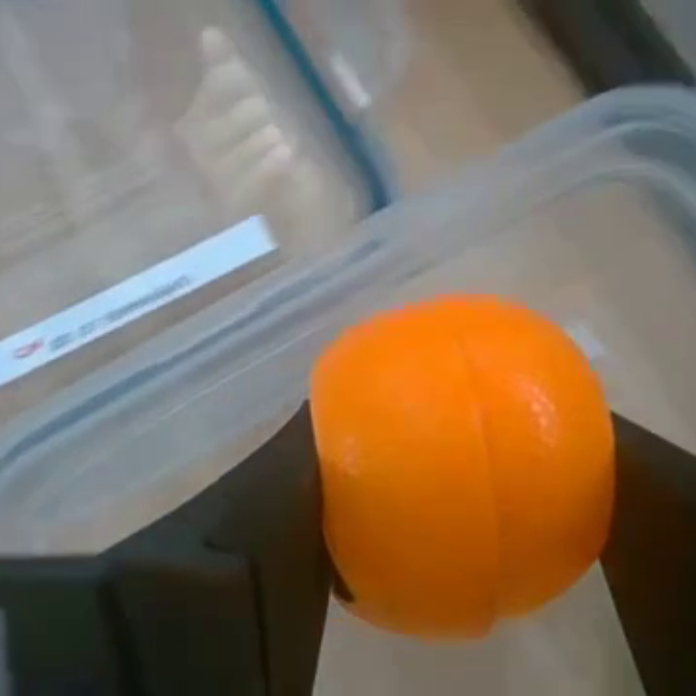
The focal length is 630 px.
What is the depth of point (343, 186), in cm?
19.0
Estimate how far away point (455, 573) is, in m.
0.081
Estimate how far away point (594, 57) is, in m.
0.192
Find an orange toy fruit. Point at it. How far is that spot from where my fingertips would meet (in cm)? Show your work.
Where the fingertips would meet: at (463, 453), depth: about 10.9 cm
Orange toy fruit: at (466, 437), depth: about 8.2 cm
Ahead = object depth - fingertip depth = 8.2 - 10.9 = -2.7 cm
Right of the fingertips: about -0.2 cm
Down from the fingertips: about -0.7 cm
Distance = sqrt(ahead^2 + right^2 + down^2) = sqrt((-2.7)^2 + (-0.2)^2 + (-0.7)^2) = 2.8 cm
